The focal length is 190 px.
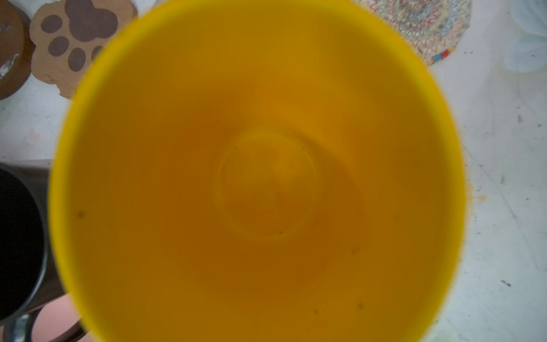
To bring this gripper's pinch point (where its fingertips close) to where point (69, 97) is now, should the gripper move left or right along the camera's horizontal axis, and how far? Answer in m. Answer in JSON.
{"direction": "left", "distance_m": 0.213}

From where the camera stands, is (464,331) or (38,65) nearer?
(464,331)

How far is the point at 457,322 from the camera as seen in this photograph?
0.173 meters

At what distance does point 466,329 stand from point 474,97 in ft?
0.651

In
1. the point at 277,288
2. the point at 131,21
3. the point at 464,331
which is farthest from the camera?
the point at 131,21

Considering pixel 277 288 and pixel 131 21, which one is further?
pixel 131 21

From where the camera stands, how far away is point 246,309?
67 millimetres

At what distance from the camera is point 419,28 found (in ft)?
0.592

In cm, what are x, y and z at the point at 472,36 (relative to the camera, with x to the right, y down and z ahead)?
(19.2, -12.8, 18.1)

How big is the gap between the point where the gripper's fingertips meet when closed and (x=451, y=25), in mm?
266

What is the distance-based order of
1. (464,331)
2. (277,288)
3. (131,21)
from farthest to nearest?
(131,21) > (464,331) > (277,288)

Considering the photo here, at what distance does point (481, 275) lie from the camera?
0.568 feet

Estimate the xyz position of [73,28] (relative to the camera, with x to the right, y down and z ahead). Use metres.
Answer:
(-0.207, -0.154, 0.206)

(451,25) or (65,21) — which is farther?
(65,21)

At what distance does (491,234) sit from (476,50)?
0.527 ft

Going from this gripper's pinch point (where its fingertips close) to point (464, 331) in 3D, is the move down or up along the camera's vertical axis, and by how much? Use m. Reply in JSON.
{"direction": "down", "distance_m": 0.076}

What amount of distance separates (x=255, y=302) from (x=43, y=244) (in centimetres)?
11.3

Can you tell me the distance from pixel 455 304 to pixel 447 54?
215 millimetres

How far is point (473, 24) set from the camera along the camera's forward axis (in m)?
0.182

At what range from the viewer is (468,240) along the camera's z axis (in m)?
0.175

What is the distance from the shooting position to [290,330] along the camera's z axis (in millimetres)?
63

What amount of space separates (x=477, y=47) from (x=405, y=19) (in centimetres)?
7.1

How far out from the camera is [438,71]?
0.182m

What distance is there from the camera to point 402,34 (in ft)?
0.598

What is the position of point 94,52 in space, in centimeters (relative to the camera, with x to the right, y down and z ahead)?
(-18.3, -12.7, 20.3)

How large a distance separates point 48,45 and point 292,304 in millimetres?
333

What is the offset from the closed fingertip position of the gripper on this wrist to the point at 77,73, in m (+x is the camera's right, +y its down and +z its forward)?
(-0.201, -0.158, 0.109)
